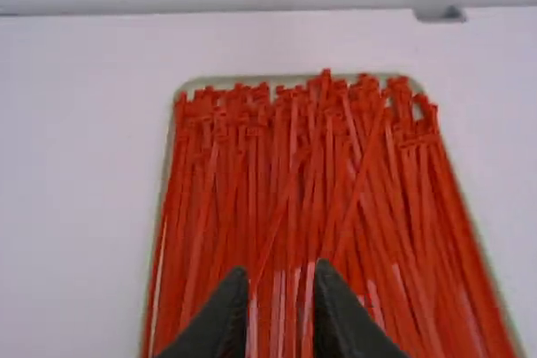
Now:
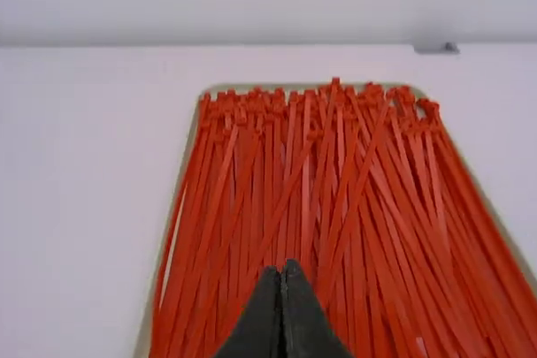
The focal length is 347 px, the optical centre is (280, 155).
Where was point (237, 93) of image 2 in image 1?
[216, 89]
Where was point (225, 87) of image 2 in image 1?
[202, 82]
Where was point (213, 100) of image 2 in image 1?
[190, 100]
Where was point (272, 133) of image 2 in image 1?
[256, 151]
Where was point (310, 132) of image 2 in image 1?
[297, 150]
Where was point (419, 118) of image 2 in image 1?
[415, 120]
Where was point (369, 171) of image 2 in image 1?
[358, 201]
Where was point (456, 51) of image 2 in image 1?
[462, 19]
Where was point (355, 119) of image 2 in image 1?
[346, 131]
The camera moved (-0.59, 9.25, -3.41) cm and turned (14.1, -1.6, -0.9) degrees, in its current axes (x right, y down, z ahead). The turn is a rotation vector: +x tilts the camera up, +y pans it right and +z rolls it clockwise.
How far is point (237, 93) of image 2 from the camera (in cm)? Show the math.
In image 1: (216, 89)
Lens distortion: small
Without the rotation = (216, 89) rotated by (-14.1, 1.6, 0.9) degrees = (227, 174)
Disparity in y = 174 − 93 = 81 px
Pixels from centre = 174 − 155 = 19 px
Depth = (focal length × move down − pixels from centre × move ahead) / disparity = (347 × 9.25 − 19 × (-3.41)) / 81 = (3209.75 − (-64.79)) / 81 = 3274.54 / 81 = 40.4 cm
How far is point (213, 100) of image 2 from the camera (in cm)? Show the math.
In image 1: (190, 100)
Lens distortion: small
Without the rotation = (190, 100) rotated by (-14.1, 1.6, 0.9) degrees = (201, 185)
Disparity in y = 185 − 100 = 85 px
Pixels from centre = 185 − 155 = 30 px
Depth = (focal length × move down − pixels from centre × move ahead) / disparity = (347 × 9.25 − 30 × (-3.41)) / 85 = (3209.75 − (-102.3)) / 85 = 3312.05 / 85 = 39.0 cm
